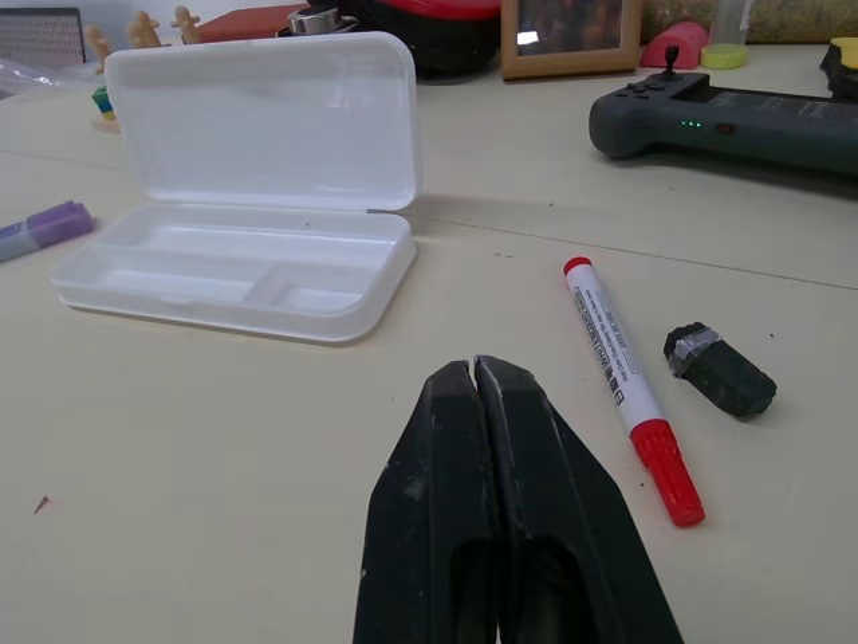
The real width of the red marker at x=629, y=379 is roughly 0.5 inches.
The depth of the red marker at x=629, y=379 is 7.5 inches.
